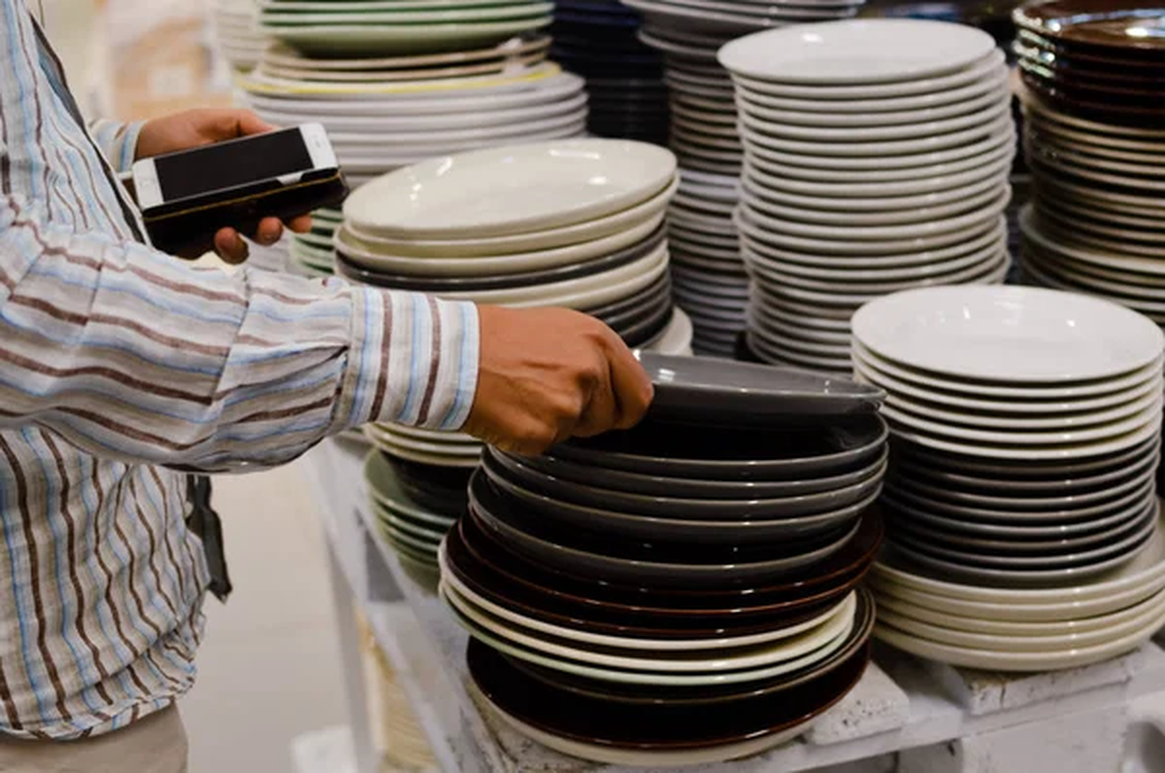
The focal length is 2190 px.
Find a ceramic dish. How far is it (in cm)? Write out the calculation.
Location: (672, 599)
Endpoints: (459, 564), (847, 591)
Apparent span = sqrt((847 - 459)^2 + (591 - 564)^2) = 389 px
Real span: about 25.9 cm
Depth = focal length * real span / apparent span = 2190 * 25.9 / 389 = 145.8 cm
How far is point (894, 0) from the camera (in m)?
2.216
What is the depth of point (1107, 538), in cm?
156.1
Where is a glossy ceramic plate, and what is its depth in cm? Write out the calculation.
Location: (511, 191)
Endpoints: (344, 214), (674, 168)
Apparent span = sqrt((674 - 344)^2 + (214 - 168)^2) = 333 px
Real span: about 28.5 cm
Depth = focal length * real span / apparent span = 2190 * 28.5 / 333 = 187.4 cm
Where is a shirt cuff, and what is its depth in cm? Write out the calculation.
Location: (412, 360)
Endpoints: (393, 292), (430, 428)
Apparent span = sqrt((430 - 393)^2 + (428 - 292)^2) = 141 px
Real span: about 8.5 cm
Depth = focal length * real span / apparent span = 2190 * 8.5 / 141 = 132.0 cm
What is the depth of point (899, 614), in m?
1.594
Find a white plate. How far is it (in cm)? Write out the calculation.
Location: (612, 641)
Endpoints: (449, 591), (826, 622)
Apparent span = sqrt((826 - 449)^2 + (622 - 591)^2) = 378 px
Real span: about 25.6 cm
Depth = focal length * real span / apparent span = 2190 * 25.6 / 378 = 148.3 cm
